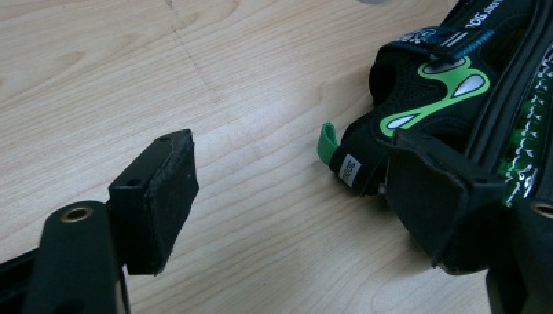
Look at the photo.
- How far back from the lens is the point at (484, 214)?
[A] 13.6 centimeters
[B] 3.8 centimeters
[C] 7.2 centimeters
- C
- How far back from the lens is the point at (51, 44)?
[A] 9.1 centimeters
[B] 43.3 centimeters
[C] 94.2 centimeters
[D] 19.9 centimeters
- D
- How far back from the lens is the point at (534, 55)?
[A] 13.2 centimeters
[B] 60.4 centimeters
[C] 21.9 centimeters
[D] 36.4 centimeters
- A
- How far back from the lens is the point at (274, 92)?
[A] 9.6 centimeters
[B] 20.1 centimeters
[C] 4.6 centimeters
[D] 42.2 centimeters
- B
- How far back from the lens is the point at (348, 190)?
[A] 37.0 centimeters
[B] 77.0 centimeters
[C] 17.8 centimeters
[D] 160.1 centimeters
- C
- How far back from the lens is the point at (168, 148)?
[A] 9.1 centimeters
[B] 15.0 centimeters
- A
